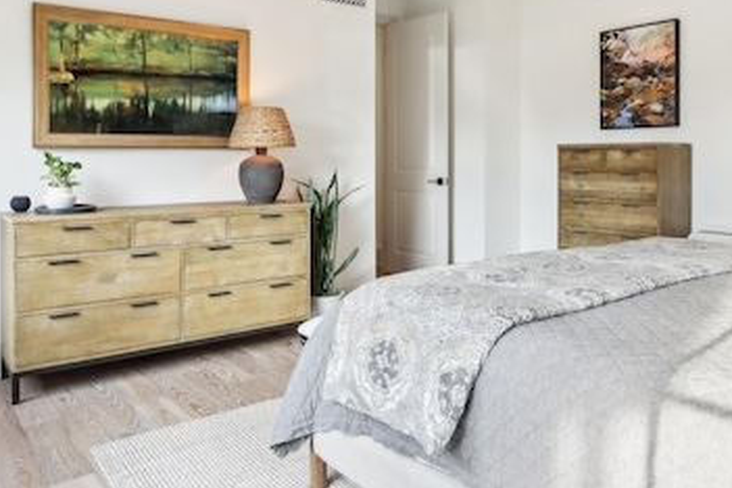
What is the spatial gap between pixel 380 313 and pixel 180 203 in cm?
220

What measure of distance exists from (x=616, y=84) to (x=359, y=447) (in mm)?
3633

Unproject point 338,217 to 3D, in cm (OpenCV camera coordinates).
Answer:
(-17, -19, 440)

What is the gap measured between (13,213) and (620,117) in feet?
12.5

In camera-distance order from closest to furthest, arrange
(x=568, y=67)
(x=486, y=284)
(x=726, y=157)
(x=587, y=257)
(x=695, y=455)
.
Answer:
(x=695, y=455), (x=486, y=284), (x=587, y=257), (x=726, y=157), (x=568, y=67)

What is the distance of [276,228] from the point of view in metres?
3.58

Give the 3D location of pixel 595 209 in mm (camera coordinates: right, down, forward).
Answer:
(1521, -237, 4339)

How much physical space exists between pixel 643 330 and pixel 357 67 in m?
3.23

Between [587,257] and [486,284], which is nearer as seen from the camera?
[486,284]

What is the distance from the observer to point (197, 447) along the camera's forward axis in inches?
98.0

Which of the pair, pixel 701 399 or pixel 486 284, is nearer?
pixel 701 399

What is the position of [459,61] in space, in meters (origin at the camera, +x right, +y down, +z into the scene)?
(0.77, -1.50, 5.27)

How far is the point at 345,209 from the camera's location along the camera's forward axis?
4.43 meters

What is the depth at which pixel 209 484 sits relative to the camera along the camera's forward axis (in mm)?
2226

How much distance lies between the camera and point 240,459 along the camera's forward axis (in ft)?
7.85

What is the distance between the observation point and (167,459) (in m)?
2.40

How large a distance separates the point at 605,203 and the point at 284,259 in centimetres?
213

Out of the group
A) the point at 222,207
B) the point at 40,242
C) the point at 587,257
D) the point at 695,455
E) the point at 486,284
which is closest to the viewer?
the point at 695,455

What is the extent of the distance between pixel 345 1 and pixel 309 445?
3.03m

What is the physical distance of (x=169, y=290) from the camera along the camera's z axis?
3.27 m

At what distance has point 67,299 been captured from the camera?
302cm

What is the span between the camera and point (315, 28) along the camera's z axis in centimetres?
415

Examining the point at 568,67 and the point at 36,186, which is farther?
the point at 568,67
